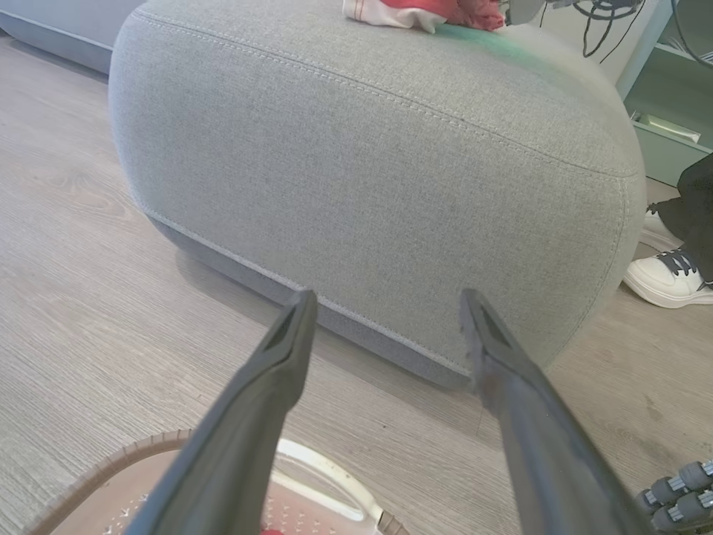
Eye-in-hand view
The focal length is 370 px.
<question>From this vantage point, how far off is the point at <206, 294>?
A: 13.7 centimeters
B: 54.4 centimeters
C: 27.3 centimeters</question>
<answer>B</answer>
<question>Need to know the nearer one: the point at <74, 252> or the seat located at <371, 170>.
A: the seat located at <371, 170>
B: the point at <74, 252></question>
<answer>A</answer>
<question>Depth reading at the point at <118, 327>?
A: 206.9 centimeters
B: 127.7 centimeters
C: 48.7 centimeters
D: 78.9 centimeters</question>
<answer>C</answer>
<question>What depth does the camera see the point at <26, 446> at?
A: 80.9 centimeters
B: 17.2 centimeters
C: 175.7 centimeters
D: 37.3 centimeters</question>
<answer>D</answer>
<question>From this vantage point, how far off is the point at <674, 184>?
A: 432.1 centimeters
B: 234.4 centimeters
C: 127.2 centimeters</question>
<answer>C</answer>
